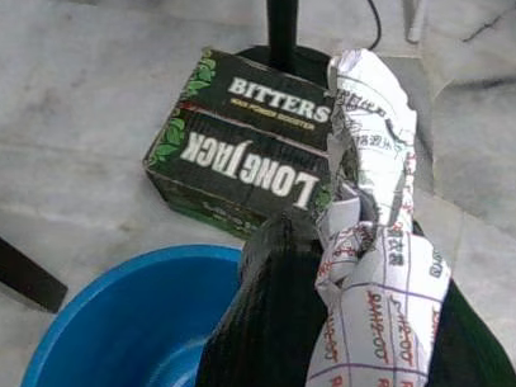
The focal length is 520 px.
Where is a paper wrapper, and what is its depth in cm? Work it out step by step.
Position in the image: (383, 277)
Endpoints: (318, 276), (445, 290)
Apparent size = √((445 - 318)² + (290 - 276)²) = 128 px
Actual size ≈ 1.6 cm
Depth = focal length × actual size / apparent size = 520 × 1.6 / 128 = 6.5 cm
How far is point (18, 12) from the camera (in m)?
0.852
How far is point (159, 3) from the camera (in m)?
0.874
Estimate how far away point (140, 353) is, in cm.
56.4
